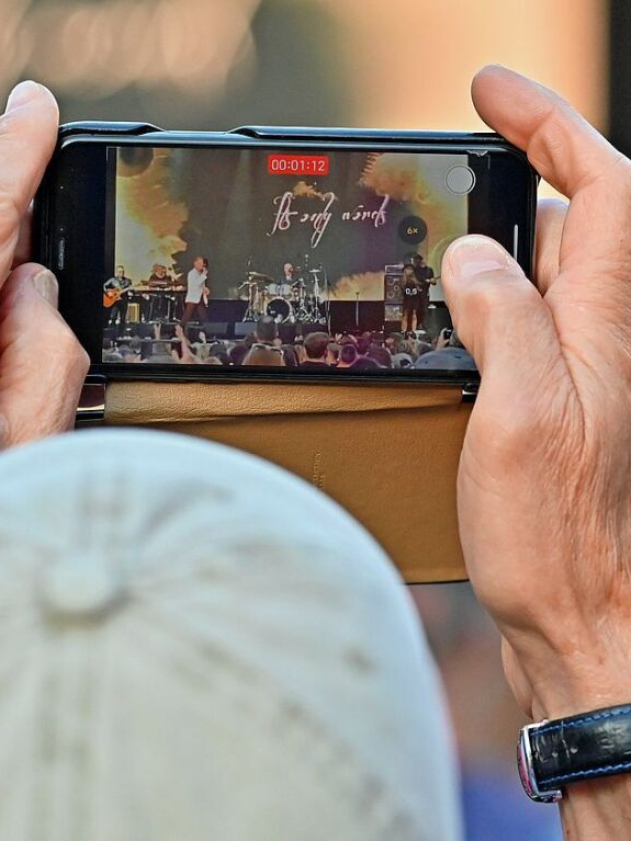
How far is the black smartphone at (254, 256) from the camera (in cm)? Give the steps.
Edge pixels: (32, 246), (533, 265)
True size across the line of sight ≈ 13.8 cm
Size in the image = sqrt((533 - 32)^2 + (265 - 246)^2) = 501 px
Focal length ≈ 5350 px
Depth = focal length * true size / size in the image = 5350 * 13.8 / 501 = 147.4 cm
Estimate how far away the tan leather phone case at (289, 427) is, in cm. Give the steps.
Edge pixels: (105, 413), (470, 417)
True size across the line of sight ≈ 10.1 cm
Size in the image = sqrt((470 - 105)^2 + (417 - 413)^2) = 365 px
Depth = focal length * true size / size in the image = 5350 * 10.1 / 365 = 148.0 cm
